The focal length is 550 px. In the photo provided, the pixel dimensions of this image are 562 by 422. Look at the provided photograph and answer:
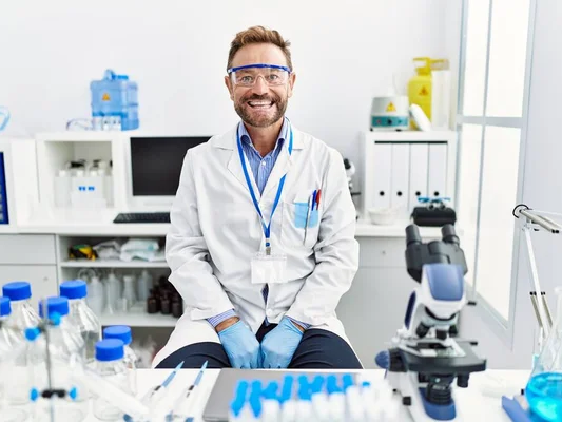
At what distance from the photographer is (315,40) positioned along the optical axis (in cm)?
293

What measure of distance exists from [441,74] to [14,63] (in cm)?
229

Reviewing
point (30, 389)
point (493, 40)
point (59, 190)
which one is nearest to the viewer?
point (30, 389)

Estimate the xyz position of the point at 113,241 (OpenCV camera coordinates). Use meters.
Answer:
(-0.85, 0.15, 2.77)

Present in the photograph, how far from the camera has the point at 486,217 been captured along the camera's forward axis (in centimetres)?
246

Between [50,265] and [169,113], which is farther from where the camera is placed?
[169,113]

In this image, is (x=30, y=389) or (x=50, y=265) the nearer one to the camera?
(x=30, y=389)

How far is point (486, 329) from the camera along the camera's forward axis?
238 cm

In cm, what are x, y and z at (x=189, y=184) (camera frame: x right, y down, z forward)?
(-31, -9, 186)

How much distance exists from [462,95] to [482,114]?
340 millimetres

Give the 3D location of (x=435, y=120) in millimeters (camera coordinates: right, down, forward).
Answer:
(805, -468, 2844)

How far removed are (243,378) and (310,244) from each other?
2.56ft

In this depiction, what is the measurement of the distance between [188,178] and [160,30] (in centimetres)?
142

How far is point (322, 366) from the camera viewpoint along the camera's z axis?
1.49 meters

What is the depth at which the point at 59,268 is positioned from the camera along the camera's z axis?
257 centimetres

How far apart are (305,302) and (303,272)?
0.13 m

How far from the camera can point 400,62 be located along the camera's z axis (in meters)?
2.93

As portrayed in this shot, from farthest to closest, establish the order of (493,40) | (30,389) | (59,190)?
(59,190)
(493,40)
(30,389)

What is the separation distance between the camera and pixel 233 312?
1.70 meters

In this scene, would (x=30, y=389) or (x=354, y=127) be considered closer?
(x=30, y=389)

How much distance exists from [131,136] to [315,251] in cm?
135

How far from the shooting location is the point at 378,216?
254 cm

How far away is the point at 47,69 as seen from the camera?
2.98 metres
